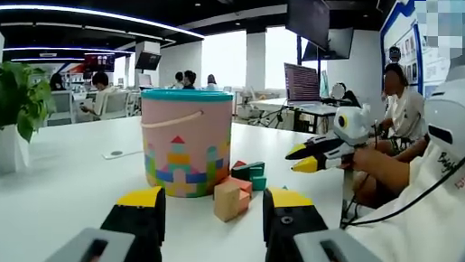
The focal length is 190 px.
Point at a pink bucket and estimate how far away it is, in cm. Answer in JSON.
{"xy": [187, 143], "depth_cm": 32.9}
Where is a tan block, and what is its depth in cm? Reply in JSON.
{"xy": [226, 201], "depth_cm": 26.8}
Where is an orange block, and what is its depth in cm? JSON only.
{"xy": [243, 197], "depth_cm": 29.6}
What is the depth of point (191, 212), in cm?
29.6
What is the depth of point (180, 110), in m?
0.32
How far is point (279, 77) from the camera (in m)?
4.53
